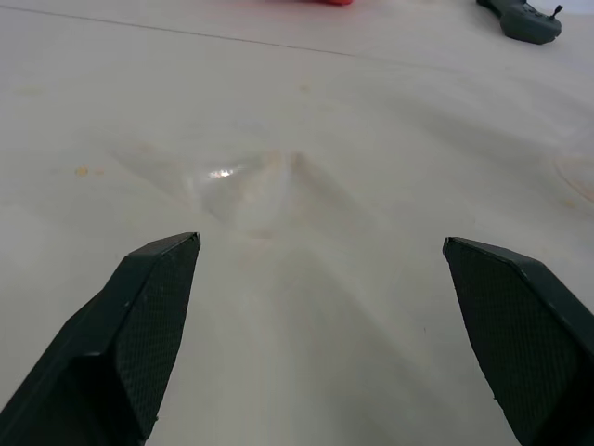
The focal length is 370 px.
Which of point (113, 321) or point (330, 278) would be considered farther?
point (330, 278)

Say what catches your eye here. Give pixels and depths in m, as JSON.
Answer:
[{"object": "funnel", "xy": [246, 191], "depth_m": 0.202}]

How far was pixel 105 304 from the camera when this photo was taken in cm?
6.3

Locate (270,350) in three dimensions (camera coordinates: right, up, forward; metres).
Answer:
(-0.009, -0.047, 0.137)

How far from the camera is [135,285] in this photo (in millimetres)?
66

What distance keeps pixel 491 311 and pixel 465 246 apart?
20 mm

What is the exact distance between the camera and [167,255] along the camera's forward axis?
0.254 feet

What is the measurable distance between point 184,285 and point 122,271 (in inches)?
0.77

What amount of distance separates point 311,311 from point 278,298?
0.01m

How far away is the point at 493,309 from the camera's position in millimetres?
78

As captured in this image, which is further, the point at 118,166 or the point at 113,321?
the point at 118,166

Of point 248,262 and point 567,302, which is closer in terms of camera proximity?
point 567,302

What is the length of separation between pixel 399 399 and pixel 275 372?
0.04 m

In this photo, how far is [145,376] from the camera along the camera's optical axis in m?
0.07

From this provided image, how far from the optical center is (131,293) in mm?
64

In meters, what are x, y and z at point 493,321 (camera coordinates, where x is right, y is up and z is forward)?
(0.042, -0.020, 0.077)

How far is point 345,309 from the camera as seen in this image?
15.8cm

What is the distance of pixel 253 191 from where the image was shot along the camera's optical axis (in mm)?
203
